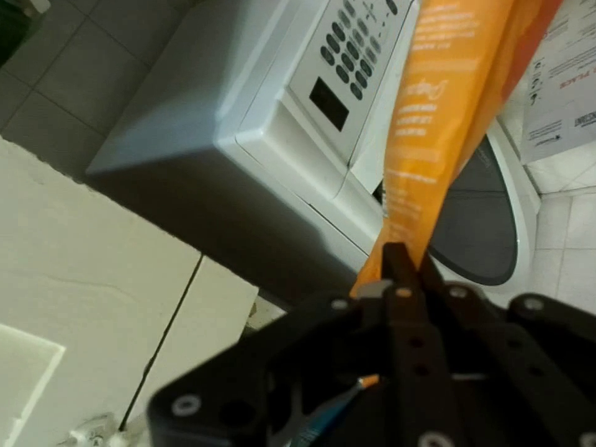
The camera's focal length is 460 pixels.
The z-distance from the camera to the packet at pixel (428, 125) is 15.2 centimetres.
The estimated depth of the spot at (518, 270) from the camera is 54.6 centimetres.
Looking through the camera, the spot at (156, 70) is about 50.1 centimetres away.
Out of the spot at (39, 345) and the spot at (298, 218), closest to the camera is the spot at (39, 345).
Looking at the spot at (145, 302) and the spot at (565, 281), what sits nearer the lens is the spot at (145, 302).
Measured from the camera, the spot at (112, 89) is 53.1 centimetres away.
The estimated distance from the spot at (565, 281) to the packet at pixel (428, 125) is 51.5 centimetres.
